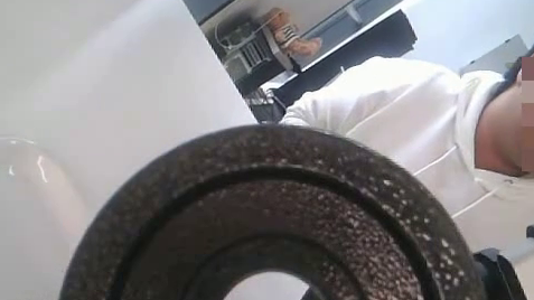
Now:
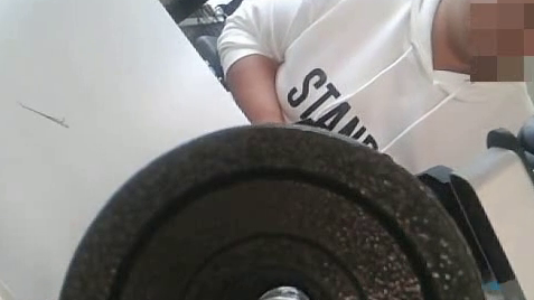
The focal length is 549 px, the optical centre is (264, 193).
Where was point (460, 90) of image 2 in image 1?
[500, 188]
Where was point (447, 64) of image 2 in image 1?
[488, 164]
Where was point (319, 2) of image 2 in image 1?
[372, 101]
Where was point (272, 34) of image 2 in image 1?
[328, 124]
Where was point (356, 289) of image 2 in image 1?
moved
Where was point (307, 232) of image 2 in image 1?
moved
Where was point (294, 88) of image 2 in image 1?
hidden
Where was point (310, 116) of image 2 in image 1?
hidden
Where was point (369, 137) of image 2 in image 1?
hidden
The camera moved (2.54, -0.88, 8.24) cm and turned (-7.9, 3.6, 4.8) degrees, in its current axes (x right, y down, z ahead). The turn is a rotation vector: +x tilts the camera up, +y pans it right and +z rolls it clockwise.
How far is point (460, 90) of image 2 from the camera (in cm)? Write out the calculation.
Same point in image 1: (500, 188)
Lens distortion: small
Corrected for the turn = (500, 188) rotated by (7.9, -3.6, -4.8) degrees = (459, 95)
Disparity in y = 95 - 90 = 5 px, too small to triangulate
Depth by eye ≈ 75.3 cm
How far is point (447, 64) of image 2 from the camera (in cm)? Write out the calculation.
Same point in image 1: (488, 164)
Lens distortion: small
Corrected for the turn = (488, 164) rotated by (7.9, -3.6, -4.8) degrees = (446, 71)
Disparity in y = 71 - 64 = 7 px, too small to triangulate
Depth by eye ≈ 75.0 cm
